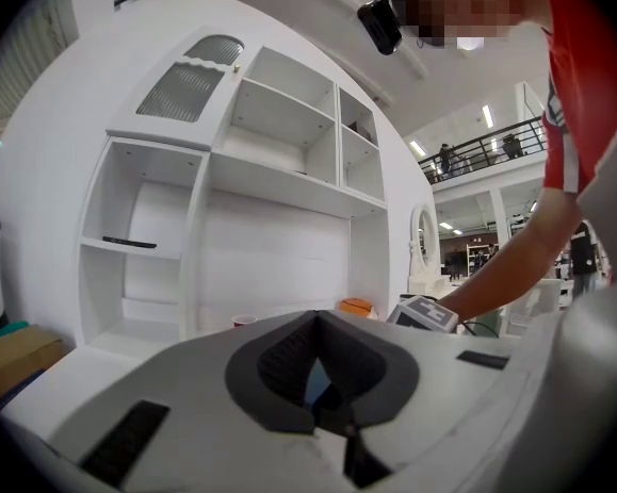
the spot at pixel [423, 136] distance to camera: 156 inches
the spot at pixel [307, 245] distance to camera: 27 inches
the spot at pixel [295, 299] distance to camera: 26 inches
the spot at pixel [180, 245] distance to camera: 17 inches
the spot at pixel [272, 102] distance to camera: 17 inches
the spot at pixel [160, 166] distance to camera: 12 inches
